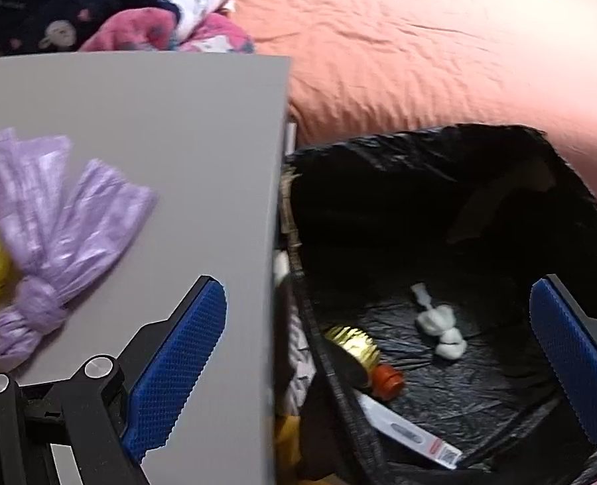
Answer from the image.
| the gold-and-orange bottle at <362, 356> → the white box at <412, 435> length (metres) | 0.117 |
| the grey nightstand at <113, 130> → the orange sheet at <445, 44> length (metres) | 0.840 |
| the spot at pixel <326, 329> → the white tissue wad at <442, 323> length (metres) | 0.151 |
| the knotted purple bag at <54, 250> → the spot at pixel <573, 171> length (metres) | 0.482 |
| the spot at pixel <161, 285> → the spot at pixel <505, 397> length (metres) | 0.442 |
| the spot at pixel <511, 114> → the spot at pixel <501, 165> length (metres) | 0.396 |
